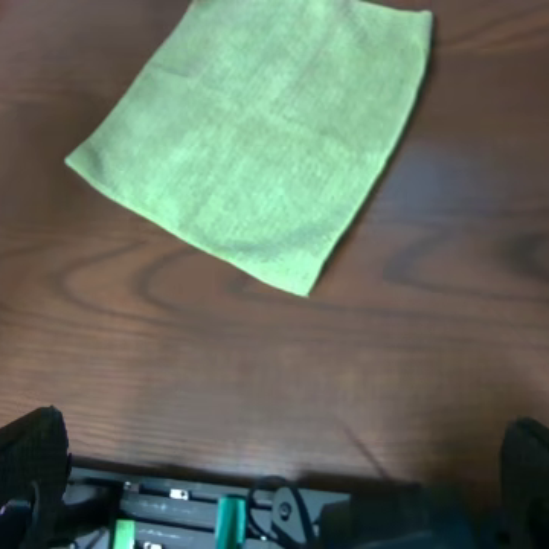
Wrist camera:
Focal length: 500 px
How far would the fingers have to move in a straight line to touch the lime-green cloth at pixel (240, 147), in cm?
=> Straight-line range from the fingertips to the lime-green cloth at pixel (240, 147): 42.0 cm.
